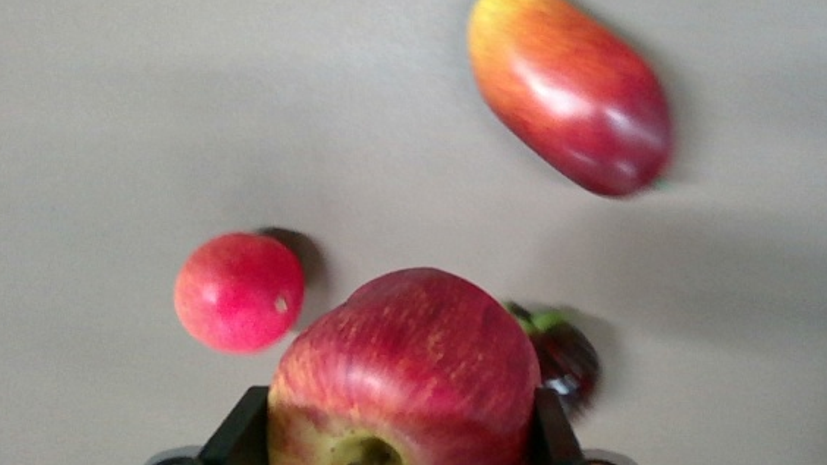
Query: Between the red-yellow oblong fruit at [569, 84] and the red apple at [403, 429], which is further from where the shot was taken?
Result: The red-yellow oblong fruit
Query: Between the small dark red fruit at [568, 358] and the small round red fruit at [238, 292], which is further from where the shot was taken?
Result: The small round red fruit
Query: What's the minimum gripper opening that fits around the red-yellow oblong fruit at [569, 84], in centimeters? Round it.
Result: Approximately 6 centimeters
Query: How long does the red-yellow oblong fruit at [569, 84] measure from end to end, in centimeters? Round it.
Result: Approximately 12 centimeters
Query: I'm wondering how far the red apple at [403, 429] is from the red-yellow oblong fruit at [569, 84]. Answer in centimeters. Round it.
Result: Approximately 17 centimeters
